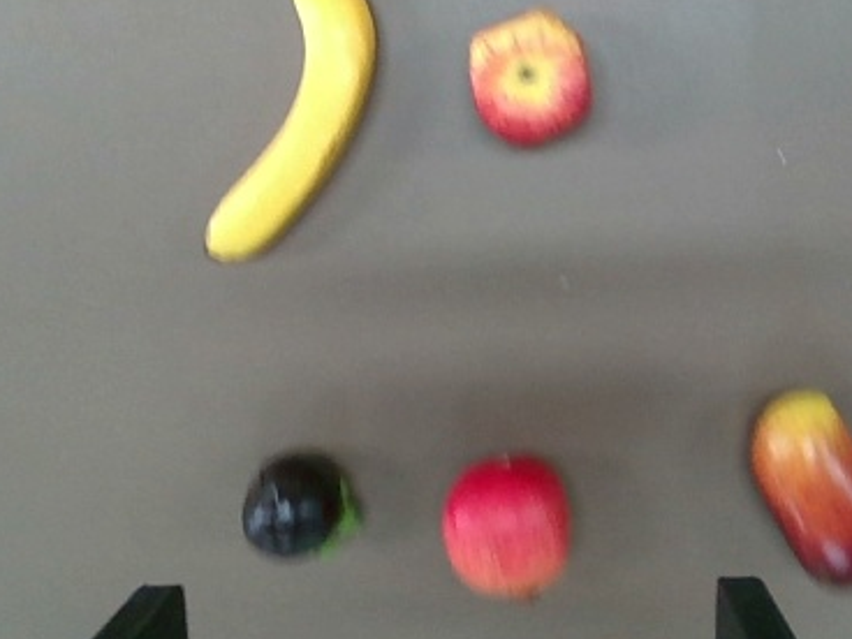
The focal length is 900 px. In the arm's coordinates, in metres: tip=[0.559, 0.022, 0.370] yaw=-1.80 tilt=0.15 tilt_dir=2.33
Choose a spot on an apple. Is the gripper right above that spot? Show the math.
Apple: pixel (503, 524)
Spot straight below the gripper: (548, 234)
Offset right in the picture ≈ -0.024 m
Offset up in the picture ≈ -0.153 m
Picture right, in the arm's axes = (cos(yaw), sin(yaw)) = (cos(-1.80), sin(-1.80)) = (-0.227, -0.974)
Picture up, in the arm's axes = (-sin(yaw), cos(yaw)) = (0.974, -0.227)
Move = offset right × picture right + offset up × picture up = -0.024 × (-0.227, -0.974) + (-0.153) × (0.974, -0.227) = (-0.144, 0.058) m
Target = tip + move = (0.559, 0.022) + (-0.144, 0.058) = (0.415, 0.080) m
Distance to move = √((-0.144)² + 0.058²) = 0.155 m
Lined up (within 0.02 m)? 0.155 ≥ 0.02, so no
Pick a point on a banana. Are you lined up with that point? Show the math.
Banana: pixel (272, 193)
Spot straight below the gripper: (548, 234)
Offset right in the picture ≈ -0.154 m
Offset up in the picture ≈ 0.031 m
Picture right, in the arm's axes = (cos(yaw), sin(yaw)) = (cos(-1.80), sin(-1.80)) = (-0.227, -0.974)
Picture up, in the arm's axes = (-sin(yaw), cos(yaw)) = (0.974, -0.227)
Move = offset right × picture right + offset up × picture up = -0.154 × (-0.227, -0.974) + 0.031 × (0.974, -0.227) = (0.065, 0.143) m
Target = tip + move = (0.559, 0.022) + (0.065, 0.143) = (0.624, 0.165) m
Distance to move = √(0.065² + 0.143²) = 0.157 m
Lined up (within 0.02 m)? 0.157 ≥ 0.02, so no
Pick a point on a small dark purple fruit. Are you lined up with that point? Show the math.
Small dark purple fruit: pixel (299, 501)
Spot straight below the gripper: (548, 234)
Offset right in the picture ≈ -0.144 m
Offset up in the picture ≈ -0.148 m
Picture right, in the arm's axes = (cos(yaw), sin(yaw)) = (cos(-1.80), sin(-1.80)) = (-0.227, -0.974)
Picture up, in the arm's axes = (-sin(yaw), cos(yaw)) = (0.974, -0.227)
Move = offset right × picture right + offset up × picture up = -0.144 × (-0.227, -0.974) + (-0.148) × (0.974, -0.227) = (-0.111, 0.174) m
Target = tip + move = (0.559, 0.022) + (-0.111, 0.174) = (0.448, 0.196) m
Distance to move = √((-0.111)² + 0.174²) = 0.206 m
Lined up (within 0.02 m)? 0.206 ≥ 0.02, so no
